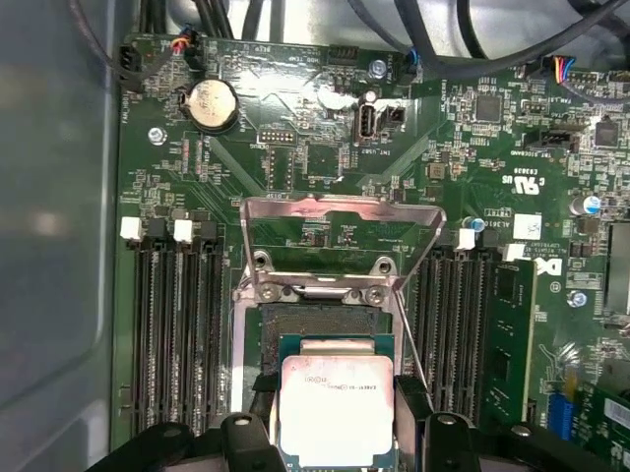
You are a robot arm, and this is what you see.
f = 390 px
* **est. distance the cpu at (338,409) to the motherboard at (296,139) (cm):** 11
* **closer: the cpu at (338,409) or the motherboard at (296,139):** cpu
* **closer one (the surface at (456,17), the surface at (90,211)):** surface at (90,211)
* **the open socket at (317,323) depth value (cm):** 17
* **sensor-to-surface at (565,15) distance (cm):** 19
